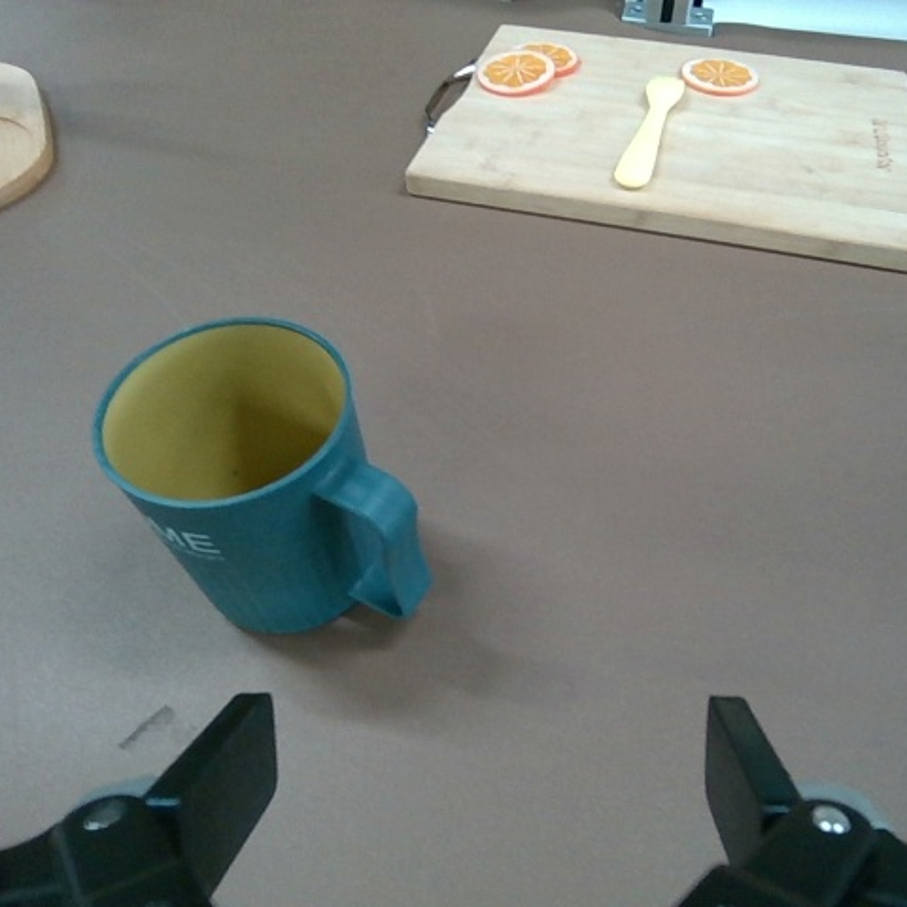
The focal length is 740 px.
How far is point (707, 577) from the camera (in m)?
0.311
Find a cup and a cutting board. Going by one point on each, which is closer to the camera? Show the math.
Cup: pixel (225, 429), depth ≈ 29.0 cm
Cutting board: pixel (802, 165), depth ≈ 48.2 cm
Comparison: 29.0 < 48.2
Answer: cup
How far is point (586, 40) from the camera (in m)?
0.593
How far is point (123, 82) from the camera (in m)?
0.574
